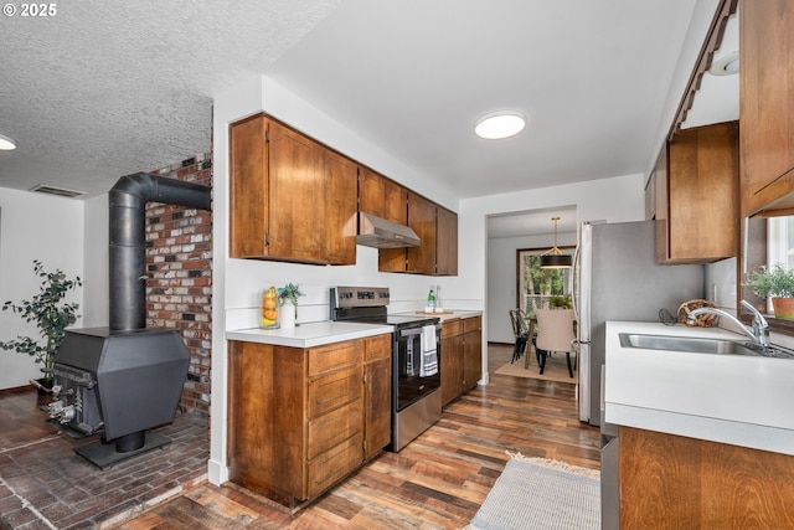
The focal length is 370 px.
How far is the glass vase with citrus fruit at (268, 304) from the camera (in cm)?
235.0
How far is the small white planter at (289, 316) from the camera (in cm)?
241.3
